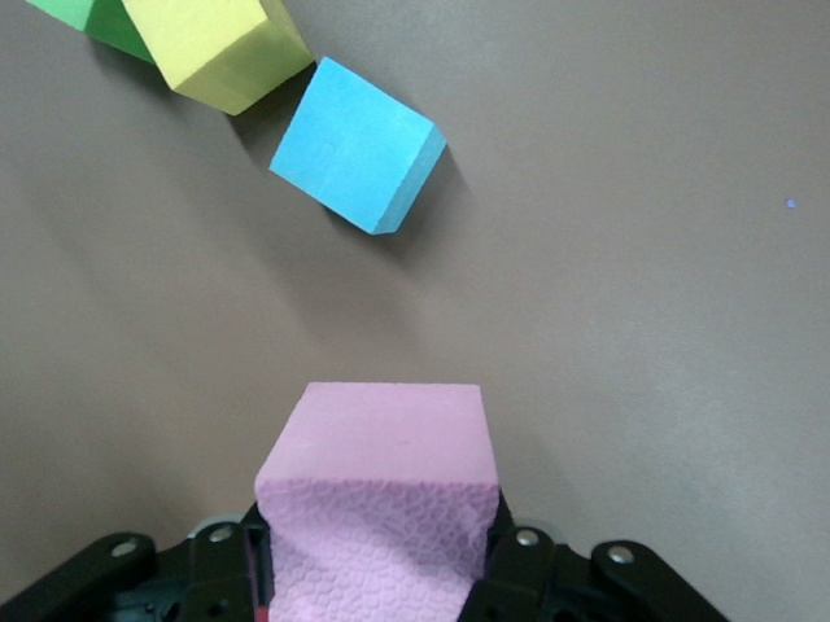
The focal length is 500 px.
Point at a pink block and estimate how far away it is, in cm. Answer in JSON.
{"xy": [379, 482], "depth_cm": 12.1}
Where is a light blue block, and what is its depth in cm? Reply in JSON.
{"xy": [355, 149], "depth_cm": 23.6}
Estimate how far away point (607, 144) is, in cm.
27.2
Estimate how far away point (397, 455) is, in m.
0.132
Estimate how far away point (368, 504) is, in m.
0.123
